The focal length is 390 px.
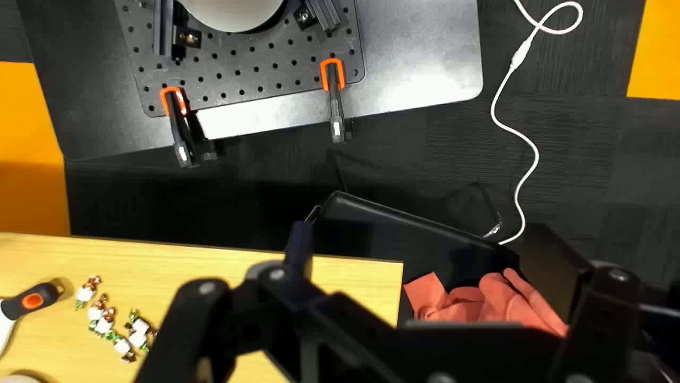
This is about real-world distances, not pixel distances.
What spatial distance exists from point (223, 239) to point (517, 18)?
1.252m

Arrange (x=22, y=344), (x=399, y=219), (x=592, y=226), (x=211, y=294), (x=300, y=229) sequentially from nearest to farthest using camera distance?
(x=211, y=294)
(x=300, y=229)
(x=22, y=344)
(x=399, y=219)
(x=592, y=226)

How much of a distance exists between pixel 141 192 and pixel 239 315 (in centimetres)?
147.7

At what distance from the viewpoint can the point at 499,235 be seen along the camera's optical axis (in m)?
1.411

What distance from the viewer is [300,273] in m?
0.121

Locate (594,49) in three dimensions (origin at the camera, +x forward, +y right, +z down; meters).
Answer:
(1.260, 0.811, -0.463)

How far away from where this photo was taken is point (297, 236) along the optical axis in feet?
0.462

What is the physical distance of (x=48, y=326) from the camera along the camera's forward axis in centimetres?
62.7

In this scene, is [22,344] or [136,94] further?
[22,344]

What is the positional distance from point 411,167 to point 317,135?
1.130 feet

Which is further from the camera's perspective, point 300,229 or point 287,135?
point 287,135

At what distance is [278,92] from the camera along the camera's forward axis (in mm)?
558

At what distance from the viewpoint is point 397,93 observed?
56.6 cm

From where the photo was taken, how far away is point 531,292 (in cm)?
61.7

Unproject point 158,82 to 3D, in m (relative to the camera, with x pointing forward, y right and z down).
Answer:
(0.564, -0.267, -0.160)

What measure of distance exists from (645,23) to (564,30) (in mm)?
253

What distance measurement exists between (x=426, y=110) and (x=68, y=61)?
101.5 centimetres

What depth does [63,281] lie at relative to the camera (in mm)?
608

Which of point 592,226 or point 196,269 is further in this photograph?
point 592,226

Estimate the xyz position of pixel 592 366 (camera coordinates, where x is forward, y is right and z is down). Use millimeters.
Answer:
(73, 46, 32)

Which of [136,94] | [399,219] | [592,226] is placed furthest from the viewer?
[592,226]

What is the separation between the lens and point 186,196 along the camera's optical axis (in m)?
1.407

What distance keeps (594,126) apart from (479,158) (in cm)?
38.7
